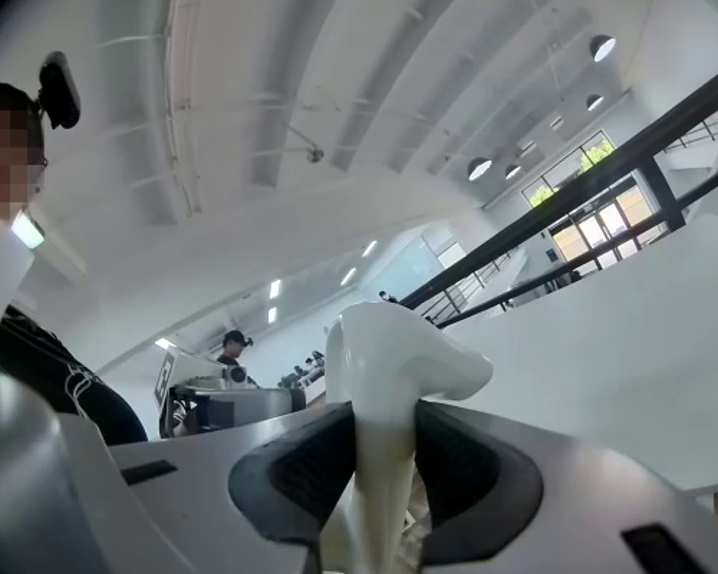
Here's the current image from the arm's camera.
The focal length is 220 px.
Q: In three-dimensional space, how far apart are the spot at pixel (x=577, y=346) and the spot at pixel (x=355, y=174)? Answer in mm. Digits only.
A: 4707
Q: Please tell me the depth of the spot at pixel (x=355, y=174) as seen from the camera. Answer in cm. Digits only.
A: 427
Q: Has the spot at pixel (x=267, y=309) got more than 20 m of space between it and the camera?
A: no
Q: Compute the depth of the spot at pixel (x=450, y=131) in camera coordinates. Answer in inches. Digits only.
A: 163
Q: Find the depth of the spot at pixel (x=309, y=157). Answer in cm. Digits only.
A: 242
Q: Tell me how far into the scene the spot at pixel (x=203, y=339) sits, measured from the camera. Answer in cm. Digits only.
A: 569
